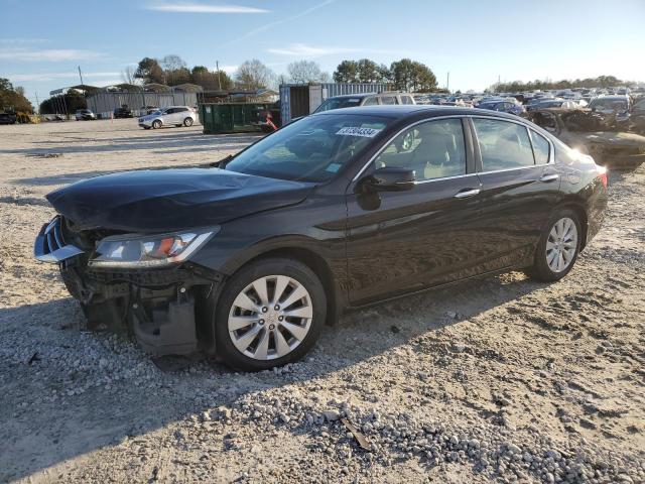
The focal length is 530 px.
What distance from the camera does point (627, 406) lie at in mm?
3127

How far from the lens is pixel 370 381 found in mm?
3365

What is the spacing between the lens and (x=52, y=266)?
5.50 meters

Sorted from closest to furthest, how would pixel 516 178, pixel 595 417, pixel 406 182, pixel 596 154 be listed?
pixel 595 417, pixel 406 182, pixel 516 178, pixel 596 154

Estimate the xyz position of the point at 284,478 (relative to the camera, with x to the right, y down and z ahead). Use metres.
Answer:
(-0.18, 1.11, 2.49)

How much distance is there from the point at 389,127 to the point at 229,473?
8.55 feet

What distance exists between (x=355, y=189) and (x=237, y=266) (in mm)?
1010

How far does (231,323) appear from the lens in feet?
10.6

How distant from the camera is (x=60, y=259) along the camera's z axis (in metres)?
3.35

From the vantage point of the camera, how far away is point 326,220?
3.47m

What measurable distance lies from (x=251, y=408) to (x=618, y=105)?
20.0 metres

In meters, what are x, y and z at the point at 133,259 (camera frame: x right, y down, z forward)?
(-1.08, 0.10, 3.04)

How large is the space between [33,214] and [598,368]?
790 cm

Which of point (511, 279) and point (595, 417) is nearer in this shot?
point (595, 417)

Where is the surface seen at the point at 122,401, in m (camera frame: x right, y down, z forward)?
(-1.16, 0.93, 3.08)

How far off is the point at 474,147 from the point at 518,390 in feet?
6.66

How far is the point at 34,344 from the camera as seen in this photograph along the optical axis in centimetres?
369

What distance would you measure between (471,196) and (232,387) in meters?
2.37

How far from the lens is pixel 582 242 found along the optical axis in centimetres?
533

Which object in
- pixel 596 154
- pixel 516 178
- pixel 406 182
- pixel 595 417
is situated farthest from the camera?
pixel 596 154

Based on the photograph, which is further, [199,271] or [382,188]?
[382,188]

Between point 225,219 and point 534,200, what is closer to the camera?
point 225,219

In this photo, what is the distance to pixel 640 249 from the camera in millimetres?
6281
